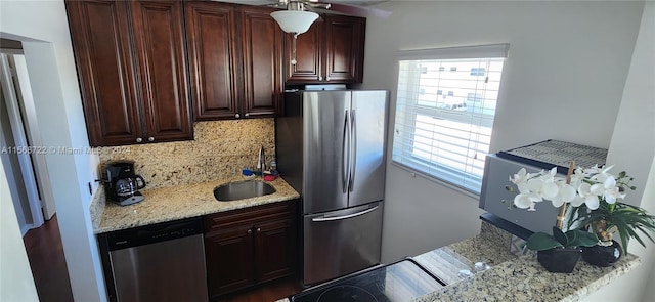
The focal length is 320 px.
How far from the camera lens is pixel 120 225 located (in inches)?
81.7

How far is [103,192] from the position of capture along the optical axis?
2342 mm

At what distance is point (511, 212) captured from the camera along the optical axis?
1.47m

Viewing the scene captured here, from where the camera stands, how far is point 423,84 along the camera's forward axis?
244 cm

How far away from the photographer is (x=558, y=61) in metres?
1.60

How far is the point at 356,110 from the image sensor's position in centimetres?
259

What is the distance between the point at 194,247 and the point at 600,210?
7.73ft

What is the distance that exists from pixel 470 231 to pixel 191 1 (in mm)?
2498

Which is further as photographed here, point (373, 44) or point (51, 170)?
point (373, 44)

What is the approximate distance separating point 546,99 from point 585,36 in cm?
33

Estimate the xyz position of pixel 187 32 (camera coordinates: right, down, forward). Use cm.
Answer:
(-99, -84, 226)

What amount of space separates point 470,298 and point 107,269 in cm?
226

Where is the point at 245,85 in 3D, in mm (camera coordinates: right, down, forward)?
(-658, -523, 2543)

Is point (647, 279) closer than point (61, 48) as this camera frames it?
Yes

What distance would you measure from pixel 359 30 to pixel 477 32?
119cm

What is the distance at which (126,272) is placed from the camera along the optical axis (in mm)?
2188

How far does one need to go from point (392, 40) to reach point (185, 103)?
1707 millimetres

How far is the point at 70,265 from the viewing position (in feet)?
6.15

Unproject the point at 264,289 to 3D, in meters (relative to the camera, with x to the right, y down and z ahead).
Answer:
(-0.56, 1.23, 2.84)

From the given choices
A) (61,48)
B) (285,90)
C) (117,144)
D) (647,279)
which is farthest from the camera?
(285,90)

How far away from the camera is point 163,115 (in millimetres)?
2320

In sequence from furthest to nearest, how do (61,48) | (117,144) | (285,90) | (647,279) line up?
(285,90) → (117,144) → (61,48) → (647,279)

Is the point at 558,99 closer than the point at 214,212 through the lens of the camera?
Yes
